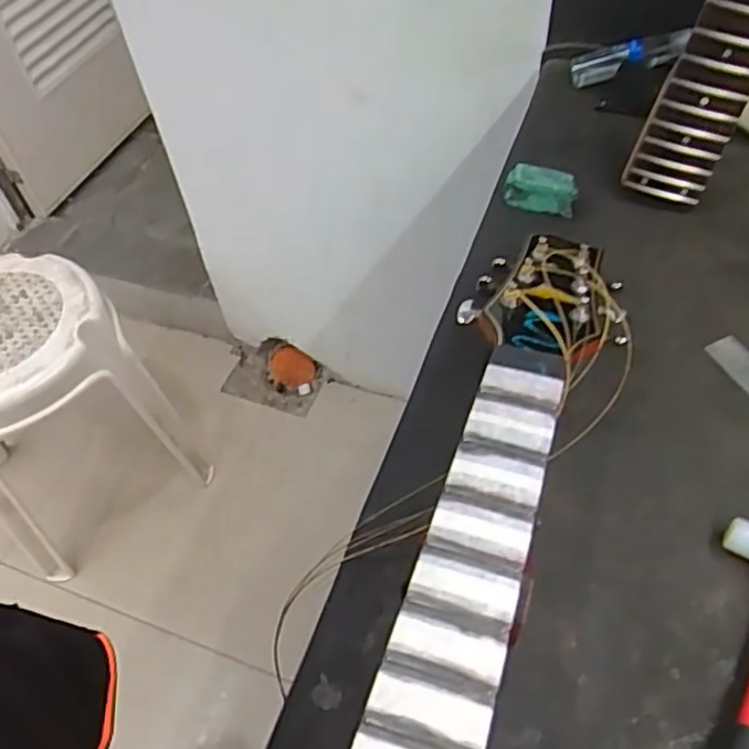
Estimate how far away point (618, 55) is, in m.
0.671
